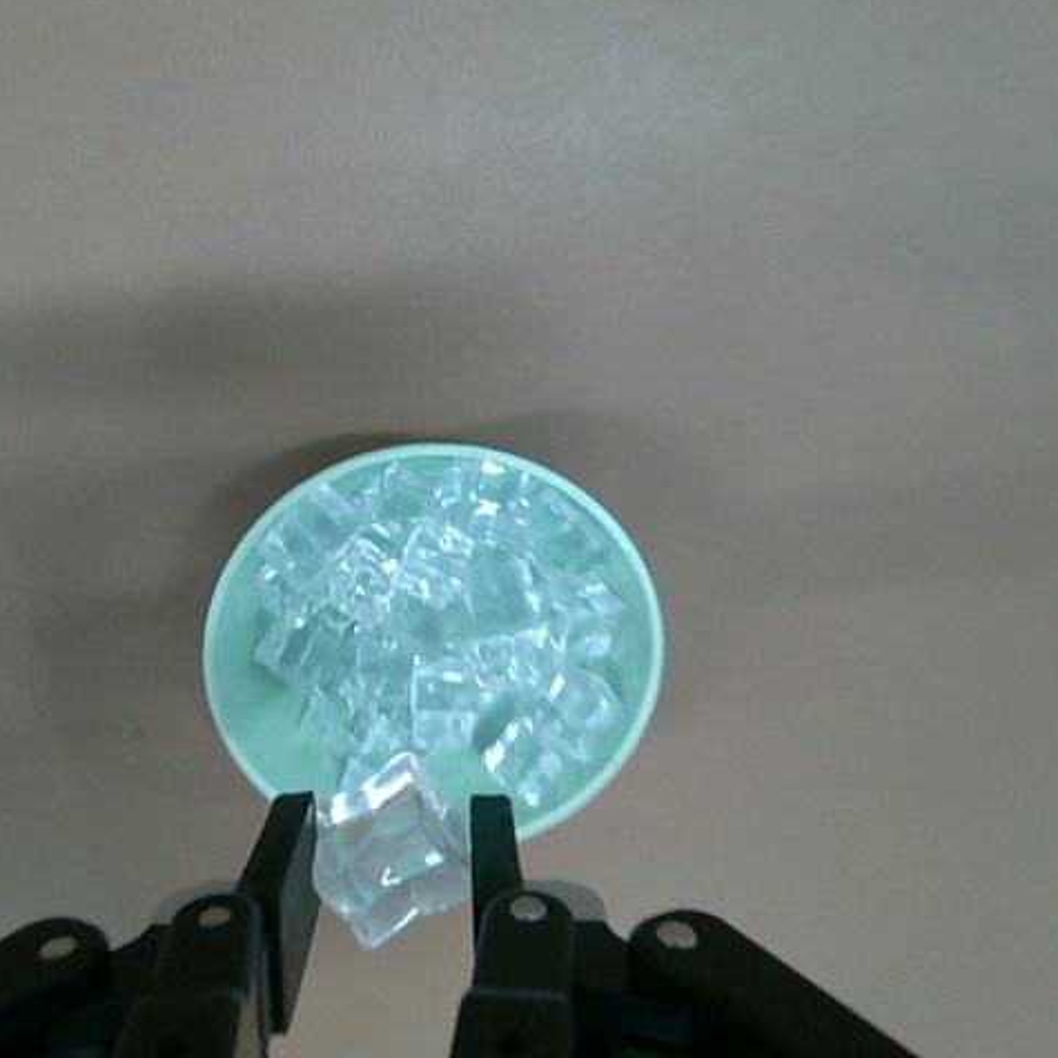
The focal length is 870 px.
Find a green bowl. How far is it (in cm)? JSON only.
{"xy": [252, 707], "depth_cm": 26.0}
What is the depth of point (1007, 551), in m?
0.306
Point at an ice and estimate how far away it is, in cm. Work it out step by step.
Position in the image: (390, 851)
Opposite edges: (350, 790), (425, 914)
Size in the image = √((425 − 350)² + (914 − 790)²) = 145 px
Real size ≈ 2.7 cm
Depth = focal length × real size ÷ size in the image = 870 × 2.7 ÷ 145 = 16.2 cm
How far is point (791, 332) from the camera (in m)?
0.277
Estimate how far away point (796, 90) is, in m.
0.253
